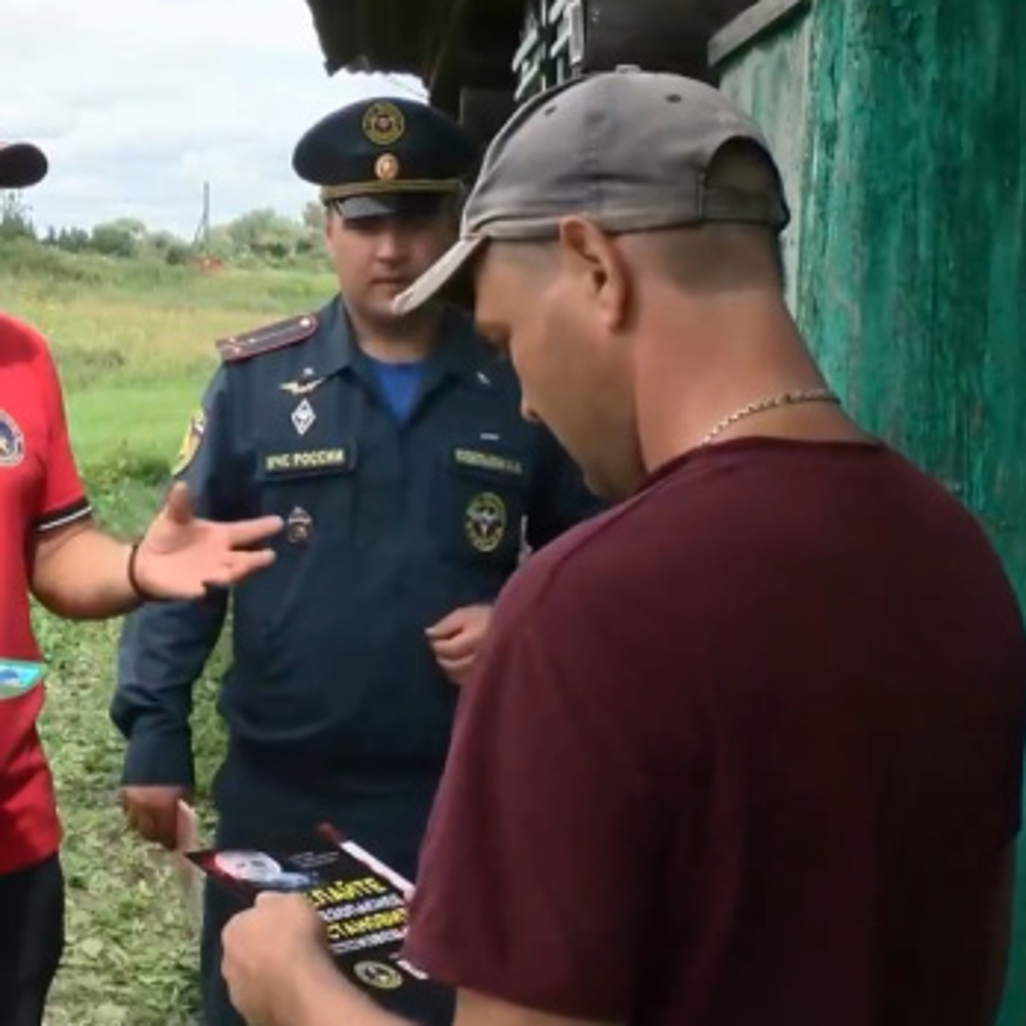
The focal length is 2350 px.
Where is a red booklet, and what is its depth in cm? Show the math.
Pixel: (340, 903)
Edge pixels: (193, 850), (440, 992)
Size in the image = sqrt((440 - 193)^2 + (992 - 850)^2) = 285 px
Actual size: about 24.7 cm
Distance = focal length * actual size / size in the image = 2350 * 24.7 / 285 = 203.7 cm
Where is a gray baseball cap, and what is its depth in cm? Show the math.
Pixel: (608, 166)
Edge pixels: (393, 302), (756, 125)
Size in the image = sqrt((756 - 393)^2 + (302 - 125)^2) = 404 px
Actual size: about 27.5 cm
Distance = focal length * actual size / size in the image = 2350 * 27.5 / 404 = 160.0 cm
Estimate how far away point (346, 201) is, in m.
2.754
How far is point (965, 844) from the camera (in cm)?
161.9
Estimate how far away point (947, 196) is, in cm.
228.2
